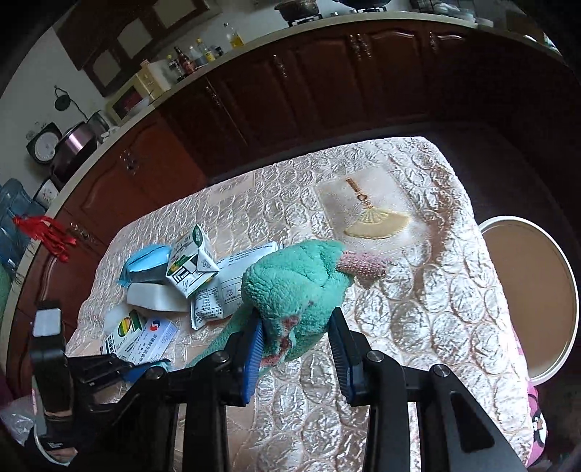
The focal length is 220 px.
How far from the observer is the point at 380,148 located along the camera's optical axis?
276mm

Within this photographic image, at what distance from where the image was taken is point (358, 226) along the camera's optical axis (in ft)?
0.72

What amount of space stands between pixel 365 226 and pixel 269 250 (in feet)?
0.33

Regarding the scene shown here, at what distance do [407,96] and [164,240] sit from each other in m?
1.28

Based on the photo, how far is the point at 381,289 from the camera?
0.17 m

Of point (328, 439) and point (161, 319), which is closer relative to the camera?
point (328, 439)

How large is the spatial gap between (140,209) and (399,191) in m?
0.99

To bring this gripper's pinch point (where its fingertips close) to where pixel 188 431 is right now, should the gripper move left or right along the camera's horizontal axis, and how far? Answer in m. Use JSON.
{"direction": "left", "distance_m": 0.029}

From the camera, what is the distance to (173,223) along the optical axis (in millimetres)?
366

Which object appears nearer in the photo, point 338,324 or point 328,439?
point 338,324

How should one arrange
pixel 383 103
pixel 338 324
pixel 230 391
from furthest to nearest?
pixel 383 103
pixel 338 324
pixel 230 391

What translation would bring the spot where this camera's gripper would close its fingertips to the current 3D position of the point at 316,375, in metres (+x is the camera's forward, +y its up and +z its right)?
(0.024, -0.055, 0.019)

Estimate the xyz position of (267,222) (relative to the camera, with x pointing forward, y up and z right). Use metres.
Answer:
(0.276, 0.042, -0.030)

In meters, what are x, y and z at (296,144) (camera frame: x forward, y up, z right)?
(1.172, 0.640, 0.029)

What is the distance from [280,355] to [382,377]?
0.06 meters

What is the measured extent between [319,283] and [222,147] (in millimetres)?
1304

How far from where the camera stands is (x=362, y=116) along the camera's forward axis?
0.99 m

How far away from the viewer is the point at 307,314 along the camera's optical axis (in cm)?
10.0

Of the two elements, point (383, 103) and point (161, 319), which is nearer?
point (161, 319)

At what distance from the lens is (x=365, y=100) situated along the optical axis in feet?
2.98

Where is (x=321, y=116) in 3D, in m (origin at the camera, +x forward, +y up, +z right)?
(1.014, 0.743, 0.162)

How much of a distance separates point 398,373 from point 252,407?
14.5 cm

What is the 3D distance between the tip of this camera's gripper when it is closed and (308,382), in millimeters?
67

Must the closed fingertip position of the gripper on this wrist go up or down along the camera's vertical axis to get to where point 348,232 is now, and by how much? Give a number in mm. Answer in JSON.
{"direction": "up", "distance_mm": 61}

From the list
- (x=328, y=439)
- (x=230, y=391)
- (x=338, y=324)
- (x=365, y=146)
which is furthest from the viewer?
(x=365, y=146)

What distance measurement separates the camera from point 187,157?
1.13 m

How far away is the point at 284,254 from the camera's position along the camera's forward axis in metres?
0.11
